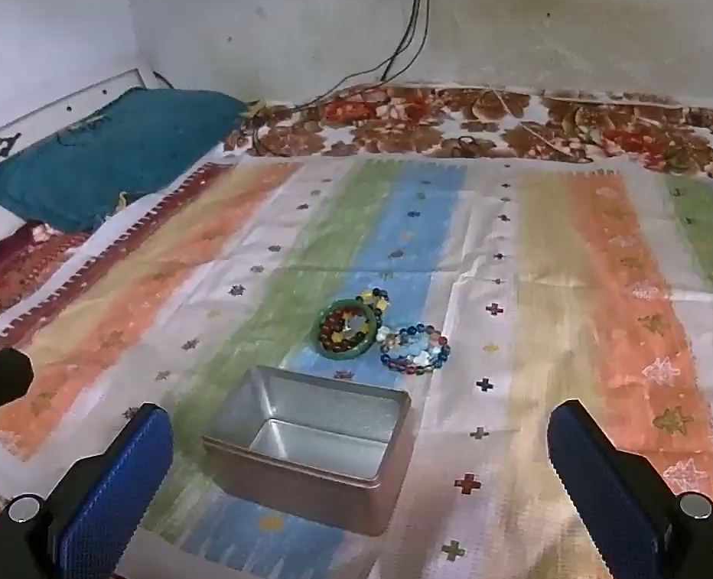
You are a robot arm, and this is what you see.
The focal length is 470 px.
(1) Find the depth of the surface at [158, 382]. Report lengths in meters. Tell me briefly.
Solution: Along the camera's viewing axis, the surface at [158, 382] is 0.47 m out.
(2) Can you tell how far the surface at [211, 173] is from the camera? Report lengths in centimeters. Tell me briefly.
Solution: In this image, the depth of the surface at [211, 173] is roughly 100 cm.
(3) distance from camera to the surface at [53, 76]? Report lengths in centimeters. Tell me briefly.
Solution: The estimated depth of the surface at [53, 76] from the camera is 100 cm.
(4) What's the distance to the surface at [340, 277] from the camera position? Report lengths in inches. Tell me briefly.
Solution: From where the picture was taken, the surface at [340, 277] is about 24 in away.
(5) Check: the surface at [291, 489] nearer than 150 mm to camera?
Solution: nope
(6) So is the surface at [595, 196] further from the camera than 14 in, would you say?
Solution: yep
